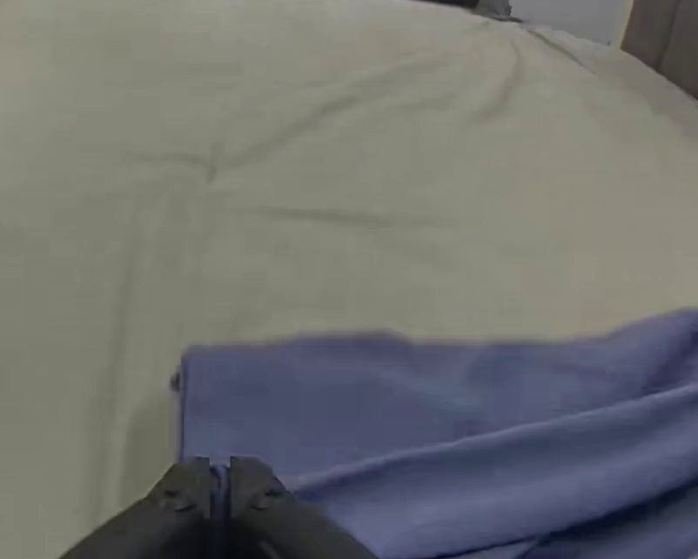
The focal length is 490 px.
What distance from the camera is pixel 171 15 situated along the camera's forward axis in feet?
1.97

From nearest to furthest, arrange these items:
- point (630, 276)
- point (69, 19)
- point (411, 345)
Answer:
point (411, 345) → point (630, 276) → point (69, 19)

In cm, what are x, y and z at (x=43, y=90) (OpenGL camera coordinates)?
(-27.3, 17.6, -37.0)

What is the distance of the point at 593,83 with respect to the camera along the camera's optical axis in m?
0.77

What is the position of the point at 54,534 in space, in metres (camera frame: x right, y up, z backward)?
(-0.096, -0.092, -0.137)

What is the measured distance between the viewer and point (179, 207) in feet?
0.93

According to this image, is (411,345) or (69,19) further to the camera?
(69,19)

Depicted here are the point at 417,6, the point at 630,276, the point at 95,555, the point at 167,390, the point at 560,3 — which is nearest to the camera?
the point at 95,555

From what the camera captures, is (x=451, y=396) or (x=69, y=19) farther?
(x=69, y=19)

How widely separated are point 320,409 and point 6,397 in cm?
13.0

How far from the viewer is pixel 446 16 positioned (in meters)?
0.89

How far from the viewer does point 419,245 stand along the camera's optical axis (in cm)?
30.7

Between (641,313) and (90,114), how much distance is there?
1.450 ft

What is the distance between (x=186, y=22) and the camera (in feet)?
1.89

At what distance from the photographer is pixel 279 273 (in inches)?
10.29

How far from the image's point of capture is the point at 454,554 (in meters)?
0.16

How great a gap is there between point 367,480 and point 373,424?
0.03m

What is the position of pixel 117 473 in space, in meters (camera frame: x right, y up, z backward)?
(-0.082, -0.074, -0.161)

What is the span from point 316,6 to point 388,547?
80.9 centimetres

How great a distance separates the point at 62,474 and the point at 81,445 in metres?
0.01

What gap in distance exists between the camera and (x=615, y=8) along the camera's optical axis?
2867 mm

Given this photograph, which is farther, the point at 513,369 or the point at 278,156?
the point at 278,156

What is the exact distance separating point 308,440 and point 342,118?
31.6 centimetres
